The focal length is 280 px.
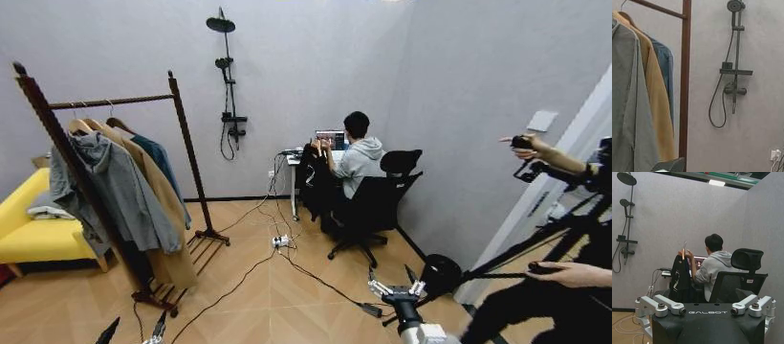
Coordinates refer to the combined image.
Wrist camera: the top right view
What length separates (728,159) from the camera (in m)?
2.38

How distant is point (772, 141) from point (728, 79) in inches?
26.02

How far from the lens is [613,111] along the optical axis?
95.6 cm

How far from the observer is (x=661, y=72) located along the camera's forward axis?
109.3 cm

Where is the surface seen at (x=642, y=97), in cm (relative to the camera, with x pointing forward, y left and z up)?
(90.7, 17.3, -3.7)

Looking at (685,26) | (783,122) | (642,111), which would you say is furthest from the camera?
(783,122)

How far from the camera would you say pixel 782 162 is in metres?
2.29

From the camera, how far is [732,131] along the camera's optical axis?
236.5 centimetres

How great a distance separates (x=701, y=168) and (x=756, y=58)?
108.1 centimetres

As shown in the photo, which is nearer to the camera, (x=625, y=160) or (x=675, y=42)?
(x=625, y=160)

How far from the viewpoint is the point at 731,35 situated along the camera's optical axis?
2323mm

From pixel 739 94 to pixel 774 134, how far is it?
46.2 centimetres

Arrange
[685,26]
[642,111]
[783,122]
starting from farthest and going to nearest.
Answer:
[783,122]
[685,26]
[642,111]

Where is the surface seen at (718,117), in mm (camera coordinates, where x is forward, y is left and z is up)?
(2378, -178, -274)

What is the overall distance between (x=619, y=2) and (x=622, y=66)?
5.530 feet

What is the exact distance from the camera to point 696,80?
94.22 inches

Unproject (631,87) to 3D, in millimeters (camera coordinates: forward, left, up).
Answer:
(904, 206, -6)

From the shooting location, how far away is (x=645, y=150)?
2.923ft

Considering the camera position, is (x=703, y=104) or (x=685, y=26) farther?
(x=703, y=104)

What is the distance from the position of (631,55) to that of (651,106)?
0.595 ft

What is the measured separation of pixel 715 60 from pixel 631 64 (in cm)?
148.2

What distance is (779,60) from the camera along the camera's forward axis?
7.445 ft

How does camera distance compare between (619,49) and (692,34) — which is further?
(692,34)
